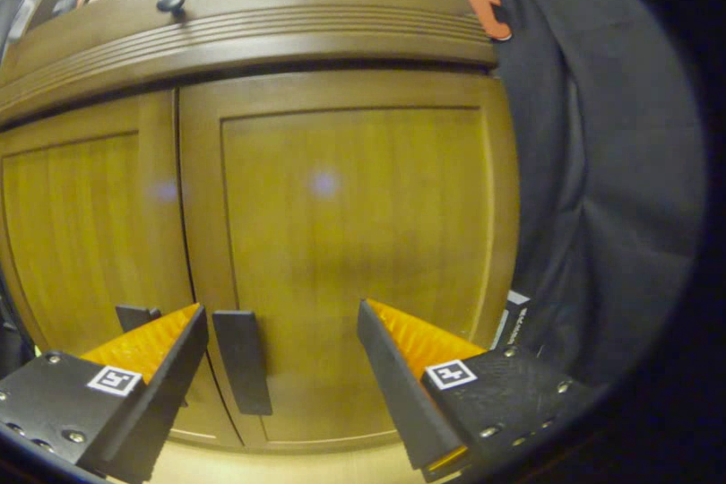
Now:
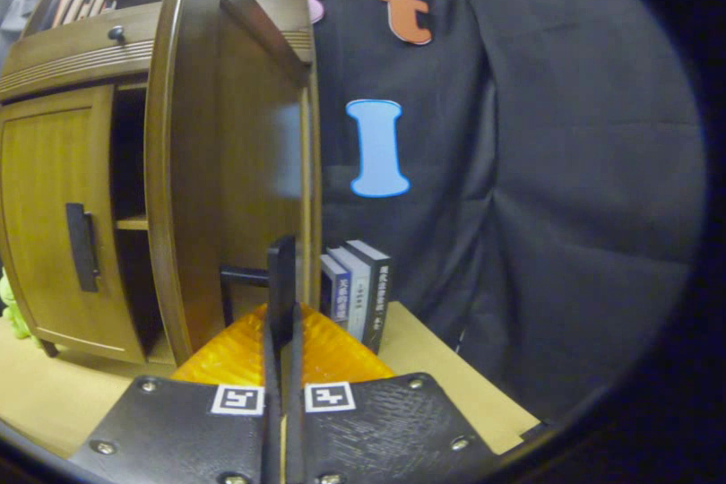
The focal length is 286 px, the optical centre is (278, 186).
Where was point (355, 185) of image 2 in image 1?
hidden
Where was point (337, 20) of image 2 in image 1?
hidden
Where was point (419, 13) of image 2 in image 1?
[494, 6]
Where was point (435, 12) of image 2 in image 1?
[506, 6]
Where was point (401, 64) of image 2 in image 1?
hidden
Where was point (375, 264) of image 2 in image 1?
[515, 311]
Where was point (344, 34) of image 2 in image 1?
hidden
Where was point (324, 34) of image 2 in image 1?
hidden
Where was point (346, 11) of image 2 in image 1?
hidden
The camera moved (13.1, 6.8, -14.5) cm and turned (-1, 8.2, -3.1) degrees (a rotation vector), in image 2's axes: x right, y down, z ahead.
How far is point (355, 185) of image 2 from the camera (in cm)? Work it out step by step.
In image 1: hidden, so can't triangulate
Depth ≈ 75.9 cm
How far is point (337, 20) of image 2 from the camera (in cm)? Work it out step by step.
In image 1: hidden, so can't triangulate
Depth ≈ 77.4 cm
